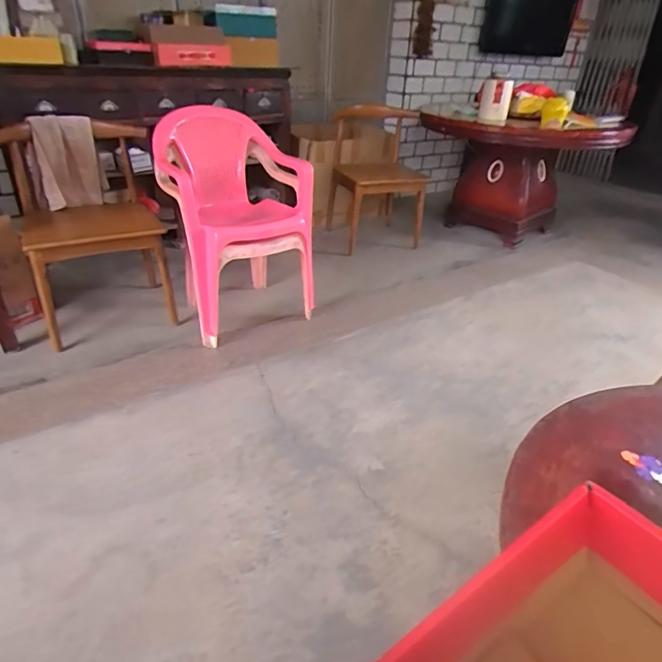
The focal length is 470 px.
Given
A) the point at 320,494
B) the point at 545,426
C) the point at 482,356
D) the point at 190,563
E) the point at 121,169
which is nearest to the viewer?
the point at 545,426

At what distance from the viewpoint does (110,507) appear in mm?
1141

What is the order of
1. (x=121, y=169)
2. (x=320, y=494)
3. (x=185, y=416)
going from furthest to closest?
(x=121, y=169) > (x=185, y=416) > (x=320, y=494)

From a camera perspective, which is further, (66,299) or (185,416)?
(66,299)

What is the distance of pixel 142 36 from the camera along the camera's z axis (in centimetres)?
196.9

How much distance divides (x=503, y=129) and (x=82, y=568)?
239.0 cm

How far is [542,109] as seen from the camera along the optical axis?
2219 mm

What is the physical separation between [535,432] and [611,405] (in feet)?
0.524

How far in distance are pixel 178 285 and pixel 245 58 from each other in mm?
1229

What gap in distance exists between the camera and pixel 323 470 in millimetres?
1289

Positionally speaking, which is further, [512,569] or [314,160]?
[314,160]

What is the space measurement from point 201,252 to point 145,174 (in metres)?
0.827

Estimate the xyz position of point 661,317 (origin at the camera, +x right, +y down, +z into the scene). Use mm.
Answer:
(1421, -57, 2002)

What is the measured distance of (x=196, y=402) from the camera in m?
1.447

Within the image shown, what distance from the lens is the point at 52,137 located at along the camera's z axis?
5.167ft

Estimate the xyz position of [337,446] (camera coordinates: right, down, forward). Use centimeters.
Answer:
(1.9, 33.8, 136.1)

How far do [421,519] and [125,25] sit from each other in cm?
220.2

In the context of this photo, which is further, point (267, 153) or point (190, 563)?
point (267, 153)

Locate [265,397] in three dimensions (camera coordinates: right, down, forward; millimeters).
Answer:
(-212, 216, 1517)

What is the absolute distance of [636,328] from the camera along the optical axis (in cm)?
196.3

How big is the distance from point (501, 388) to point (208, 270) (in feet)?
3.546

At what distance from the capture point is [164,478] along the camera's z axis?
122.3 cm

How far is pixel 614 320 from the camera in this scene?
2010 millimetres
